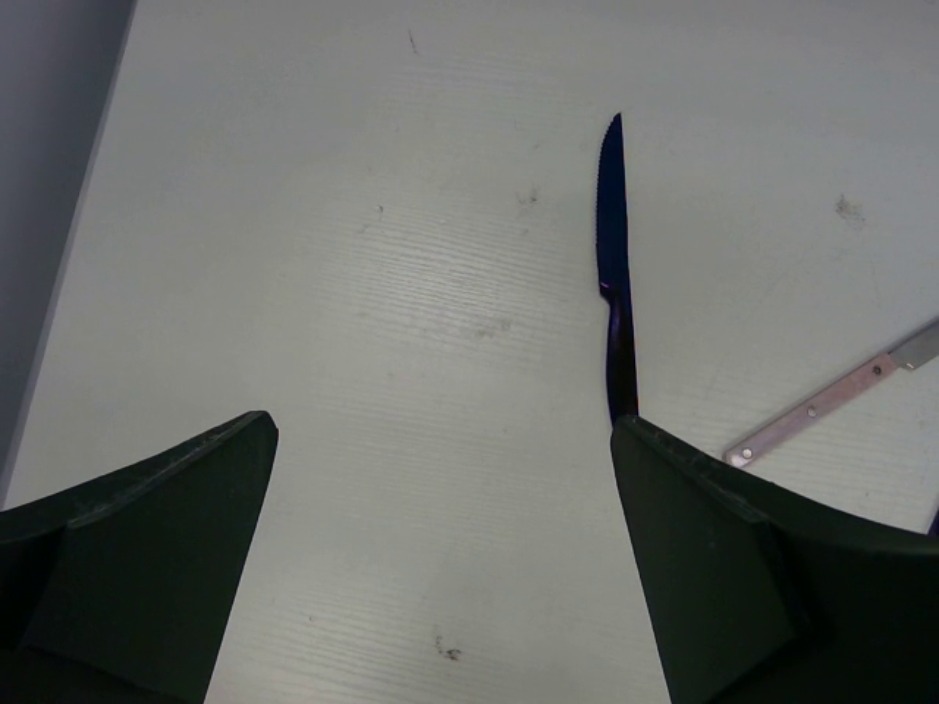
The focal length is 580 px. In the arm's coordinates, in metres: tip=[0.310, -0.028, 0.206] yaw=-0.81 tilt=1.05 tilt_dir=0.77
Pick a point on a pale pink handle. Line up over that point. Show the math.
Pale pink handle: at (875, 370)
Going straight down, the gripper lands at: (458, 444)
Offset right in the image ≈ 0.245 m
Offset up in the image ≈ 0.044 m
Image right, in the arm's axes = (cos(yaw), sin(yaw)) = (cos(-0.81), sin(-0.81)) = (0.689, -0.724)
Image up, in the arm's axes = (-sin(yaw), cos(yaw)) = (0.724, 0.689)
Move = offset right · image right + offset up · image up = 0.245 · (0.689, -0.724) + 0.044 · (0.724, 0.689) = (0.201, -0.147) m
Target = tip + move = (0.310, -0.028) + (0.201, -0.147) = (0.511, -0.175) m
Length of the move = √(0.201² + (-0.147)²) = 0.249 m
Lined up before the move (within 0.02 m)? 0.249 ≥ 0.02, so no
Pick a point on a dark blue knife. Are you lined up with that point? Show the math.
Dark blue knife: at (611, 187)
Going straight down, the gripper lands at: (458, 444)
Offset right in the image ≈ 0.093 m
Offset up in the image ≈ 0.157 m
Image right, in the arm's axes = (cos(yaw), sin(yaw)) = (cos(-0.81), sin(-0.81)) = (0.689, -0.724)
Image up, in the arm's axes = (-sin(yaw), cos(yaw)) = (0.724, 0.689)
Move = offset right · image right + offset up · image up = 0.093 · (0.689, -0.724) + 0.157 · (0.724, 0.689) = (0.178, 0.041) m
Target = tip + move = (0.310, -0.028) + (0.178, 0.041) = (0.488, 0.013) m
Length of the move = √(0.178² + 0.041²) = 0.183 m
Lined up (within 0.02 m)? 0.183 ≥ 0.02, so no
